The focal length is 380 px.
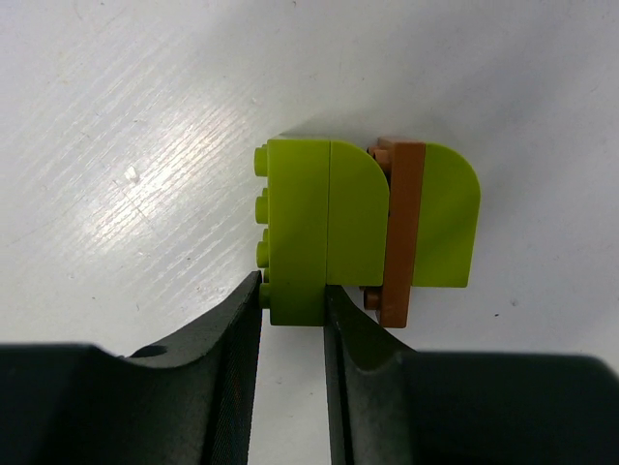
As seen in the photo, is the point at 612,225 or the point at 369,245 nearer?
the point at 369,245

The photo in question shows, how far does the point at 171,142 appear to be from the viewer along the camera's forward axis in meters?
0.143

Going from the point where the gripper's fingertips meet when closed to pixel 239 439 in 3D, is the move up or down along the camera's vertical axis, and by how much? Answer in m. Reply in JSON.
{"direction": "down", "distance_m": 0.034}

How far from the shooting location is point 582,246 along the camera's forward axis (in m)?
0.151

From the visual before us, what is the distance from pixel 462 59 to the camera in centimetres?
13.1

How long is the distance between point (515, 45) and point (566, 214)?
67mm

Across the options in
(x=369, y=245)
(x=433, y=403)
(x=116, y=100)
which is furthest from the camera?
(x=116, y=100)

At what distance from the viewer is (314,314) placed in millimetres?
126

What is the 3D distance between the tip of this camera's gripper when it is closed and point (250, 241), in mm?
24

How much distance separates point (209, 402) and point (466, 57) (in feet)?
0.438

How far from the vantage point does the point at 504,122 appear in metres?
0.137

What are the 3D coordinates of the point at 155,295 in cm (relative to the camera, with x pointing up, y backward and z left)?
(-2.6, -16.3, 6.6)

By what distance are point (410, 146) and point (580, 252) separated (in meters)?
0.096

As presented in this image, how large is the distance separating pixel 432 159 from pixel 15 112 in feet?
0.499

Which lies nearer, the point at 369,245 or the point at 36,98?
the point at 369,245

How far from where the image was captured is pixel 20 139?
0.144m

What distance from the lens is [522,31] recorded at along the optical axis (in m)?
0.128

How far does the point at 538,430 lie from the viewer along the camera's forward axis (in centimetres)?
3.0

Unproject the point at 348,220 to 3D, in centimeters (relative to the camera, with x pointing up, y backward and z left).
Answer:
(0.4, -11.6, -1.2)

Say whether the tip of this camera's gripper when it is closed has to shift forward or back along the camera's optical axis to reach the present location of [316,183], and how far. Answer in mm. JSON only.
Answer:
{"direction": "back", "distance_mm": 36}

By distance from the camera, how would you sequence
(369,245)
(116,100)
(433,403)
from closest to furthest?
(433,403)
(369,245)
(116,100)

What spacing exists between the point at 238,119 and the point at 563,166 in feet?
0.405

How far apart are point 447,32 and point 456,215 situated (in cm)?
6.5

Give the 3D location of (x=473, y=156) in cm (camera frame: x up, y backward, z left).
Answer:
(2.9, -14.1, -6.2)

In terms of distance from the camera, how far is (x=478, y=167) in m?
0.143

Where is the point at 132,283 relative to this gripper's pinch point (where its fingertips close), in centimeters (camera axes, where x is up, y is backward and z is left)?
(-0.3, -1.2, 7.0)

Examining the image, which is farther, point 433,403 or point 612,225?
point 612,225
